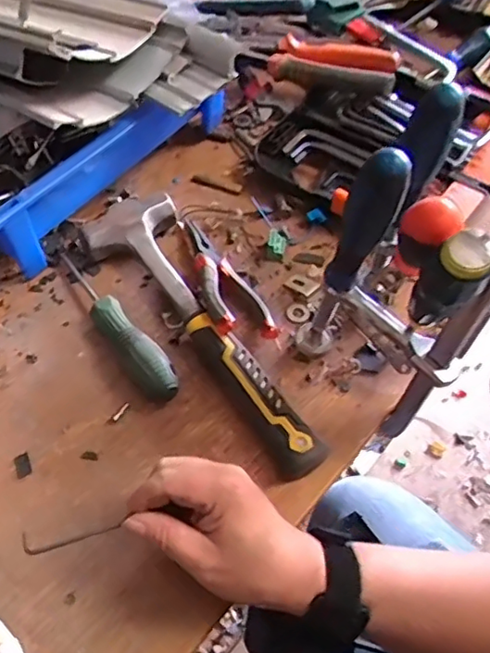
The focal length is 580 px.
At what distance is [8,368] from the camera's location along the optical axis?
0.475 metres

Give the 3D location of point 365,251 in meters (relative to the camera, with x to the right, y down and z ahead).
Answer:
(0.076, -0.049, 0.404)

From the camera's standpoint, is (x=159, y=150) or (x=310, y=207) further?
(x=159, y=150)

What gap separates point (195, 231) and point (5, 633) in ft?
1.215

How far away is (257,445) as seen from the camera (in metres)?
0.448

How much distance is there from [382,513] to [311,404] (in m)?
0.224

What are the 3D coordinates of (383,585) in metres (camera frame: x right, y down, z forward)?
(0.081, 0.158, 0.361)

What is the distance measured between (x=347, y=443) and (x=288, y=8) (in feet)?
1.736

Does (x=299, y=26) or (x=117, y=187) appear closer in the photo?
(x=117, y=187)

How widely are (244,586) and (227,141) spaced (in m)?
0.467

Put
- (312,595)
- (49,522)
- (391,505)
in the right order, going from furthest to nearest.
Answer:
(391,505) → (49,522) → (312,595)

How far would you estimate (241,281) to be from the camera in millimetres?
528

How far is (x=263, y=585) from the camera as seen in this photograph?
0.342 m

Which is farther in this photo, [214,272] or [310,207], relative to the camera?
[310,207]

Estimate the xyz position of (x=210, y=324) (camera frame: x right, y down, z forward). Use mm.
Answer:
(-30, -1, 480)

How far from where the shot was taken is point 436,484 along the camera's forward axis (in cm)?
111.3

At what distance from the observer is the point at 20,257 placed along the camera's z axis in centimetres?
50.9

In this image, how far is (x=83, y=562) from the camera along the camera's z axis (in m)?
0.392

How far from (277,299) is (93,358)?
0.171 m

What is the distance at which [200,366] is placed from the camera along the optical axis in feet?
1.599

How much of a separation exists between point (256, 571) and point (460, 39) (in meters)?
0.656

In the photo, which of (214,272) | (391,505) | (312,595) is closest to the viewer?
(312,595)

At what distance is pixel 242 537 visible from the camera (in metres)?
0.341
